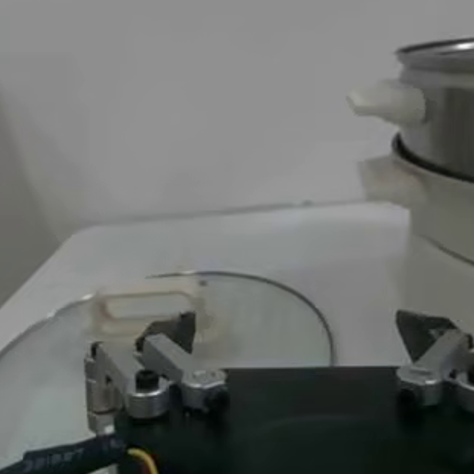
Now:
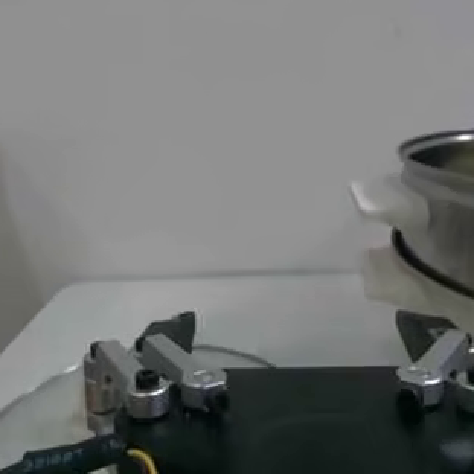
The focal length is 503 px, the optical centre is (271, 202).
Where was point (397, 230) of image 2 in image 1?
[398, 138]
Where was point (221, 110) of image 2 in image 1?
[221, 42]
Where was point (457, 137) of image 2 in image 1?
[458, 46]
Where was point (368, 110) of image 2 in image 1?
[370, 34]
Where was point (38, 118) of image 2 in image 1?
[39, 61]
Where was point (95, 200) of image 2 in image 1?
[101, 142]
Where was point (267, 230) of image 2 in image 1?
[274, 164]
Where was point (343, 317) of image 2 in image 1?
[352, 242]
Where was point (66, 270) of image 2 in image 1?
[78, 214]
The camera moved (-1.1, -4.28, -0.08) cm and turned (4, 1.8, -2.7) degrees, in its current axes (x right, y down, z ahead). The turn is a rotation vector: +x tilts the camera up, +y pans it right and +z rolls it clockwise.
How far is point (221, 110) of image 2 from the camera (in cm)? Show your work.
Match in image 1: (221, 42)
Lens distortion: small
With the camera's turn undone = (221, 42) rotated by (-4, -1.8, 2.7) degrees = (213, 77)
Parallax in y = 77 - 110 = -33 px
Pixels from centre = 77 - 202 = -125 px
Depth = (focal length * move down - pixels from centre * move ahead) / parallax = (503 * (-4.28) - (-125) * (-0.08)) / (-33) = (-2152.84 - 10) / (-33) = -2162.84 / (-33) = 65.5 cm
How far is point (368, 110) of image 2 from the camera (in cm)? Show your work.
Match in image 1: (370, 34)
Lens distortion: small
With the camera's turn undone = (370, 34) rotated by (-4, -1.8, 2.7) degrees = (359, 77)
Parallax in y = 77 - 110 = -33 px
Pixels from centre = 77 - 202 = -125 px
Depth = (focal length * move down - pixels from centre * move ahead) / parallax = (503 * (-4.28) - (-125) * (-0.08)) / (-33) = (-2152.84 - 10) / (-33) = -2162.84 / (-33) = 65.5 cm
